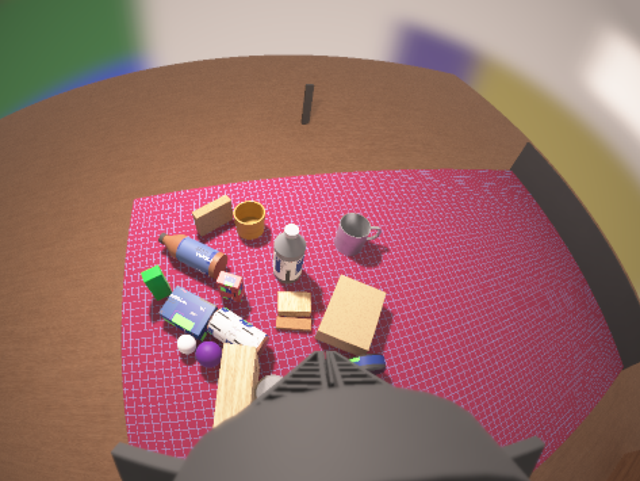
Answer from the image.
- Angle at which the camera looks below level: 52°
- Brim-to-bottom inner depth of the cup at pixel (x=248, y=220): 0.058m
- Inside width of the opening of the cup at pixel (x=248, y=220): 0.075m
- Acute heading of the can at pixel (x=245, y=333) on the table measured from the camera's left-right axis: 29°
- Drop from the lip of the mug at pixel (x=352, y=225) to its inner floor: 0.079m
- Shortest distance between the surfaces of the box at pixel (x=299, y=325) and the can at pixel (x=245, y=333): 0.035m
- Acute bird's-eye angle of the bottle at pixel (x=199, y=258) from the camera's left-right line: 22°
